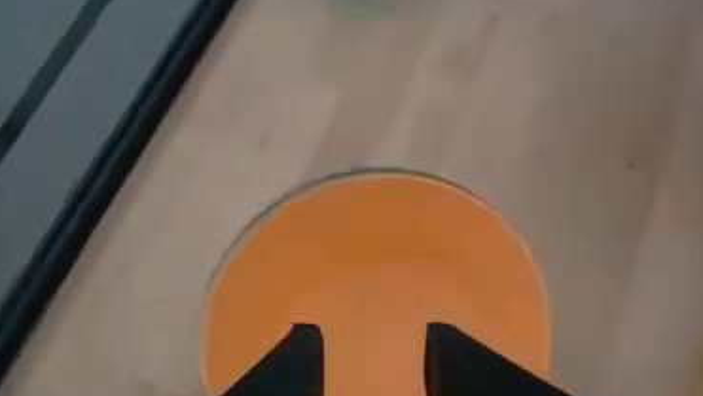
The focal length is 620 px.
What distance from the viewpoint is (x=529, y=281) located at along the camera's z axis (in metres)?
0.297

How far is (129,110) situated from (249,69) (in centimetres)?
9.8

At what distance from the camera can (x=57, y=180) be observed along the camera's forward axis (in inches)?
53.54

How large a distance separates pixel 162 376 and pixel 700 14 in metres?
0.439

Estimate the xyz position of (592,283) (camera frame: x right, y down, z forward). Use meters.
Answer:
(0.140, 0.050, 0.361)

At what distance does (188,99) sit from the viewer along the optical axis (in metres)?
0.485

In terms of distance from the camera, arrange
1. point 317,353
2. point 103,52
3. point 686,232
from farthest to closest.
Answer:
point 103,52, point 686,232, point 317,353

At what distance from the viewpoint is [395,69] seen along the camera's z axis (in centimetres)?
46.7

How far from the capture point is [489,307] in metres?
0.313

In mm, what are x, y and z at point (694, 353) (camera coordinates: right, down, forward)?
(186, 84, 332)

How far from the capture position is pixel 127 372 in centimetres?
37.6

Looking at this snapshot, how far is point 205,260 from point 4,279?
3.479 feet

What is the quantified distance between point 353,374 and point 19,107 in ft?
4.823

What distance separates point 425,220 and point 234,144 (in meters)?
0.183

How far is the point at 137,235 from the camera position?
427 millimetres

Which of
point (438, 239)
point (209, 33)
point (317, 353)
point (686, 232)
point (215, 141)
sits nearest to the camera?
point (317, 353)

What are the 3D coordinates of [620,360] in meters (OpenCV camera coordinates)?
(0.148, 0.090, 0.337)

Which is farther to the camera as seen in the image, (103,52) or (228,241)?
(103,52)

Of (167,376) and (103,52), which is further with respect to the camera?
(103,52)

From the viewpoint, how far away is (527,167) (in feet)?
1.334

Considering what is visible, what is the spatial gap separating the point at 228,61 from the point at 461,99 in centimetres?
18.9

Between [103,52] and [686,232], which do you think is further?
[103,52]

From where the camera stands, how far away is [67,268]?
0.417 m
